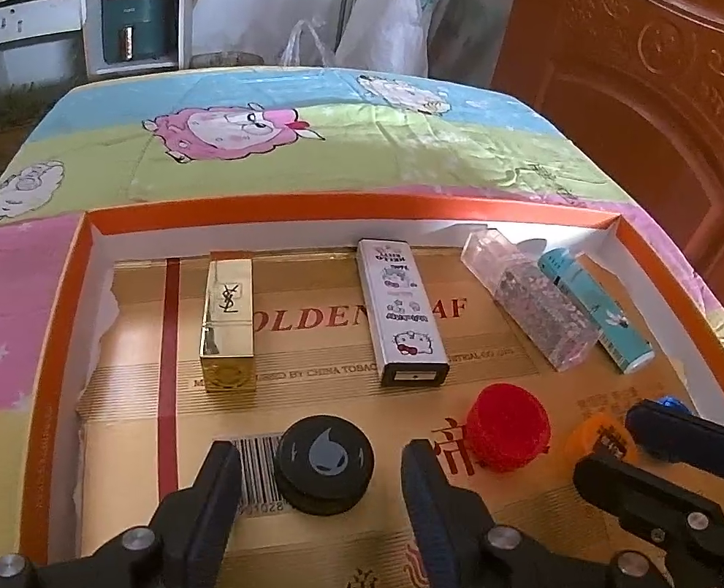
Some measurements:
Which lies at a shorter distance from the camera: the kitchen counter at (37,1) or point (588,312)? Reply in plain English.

Comparing the kitchen counter at (37,1) and point (588,312), the smaller distance from the camera belongs to point (588,312).

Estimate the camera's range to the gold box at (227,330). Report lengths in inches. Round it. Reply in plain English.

The gold box at (227,330) has a depth from the camera of 6 in.

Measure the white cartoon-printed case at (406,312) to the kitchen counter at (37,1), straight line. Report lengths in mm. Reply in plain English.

Going straight from the white cartoon-printed case at (406,312) to the kitchen counter at (37,1) covers 1544 mm.

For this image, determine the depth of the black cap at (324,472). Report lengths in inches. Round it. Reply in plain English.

Along the camera's viewing axis, the black cap at (324,472) is 5 in out.

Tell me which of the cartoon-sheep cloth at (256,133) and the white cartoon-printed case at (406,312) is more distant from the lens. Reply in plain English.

Between the white cartoon-printed case at (406,312) and the cartoon-sheep cloth at (256,133), the one that lies farther from the camera is the cartoon-sheep cloth.

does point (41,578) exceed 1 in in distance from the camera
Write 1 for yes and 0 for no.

1

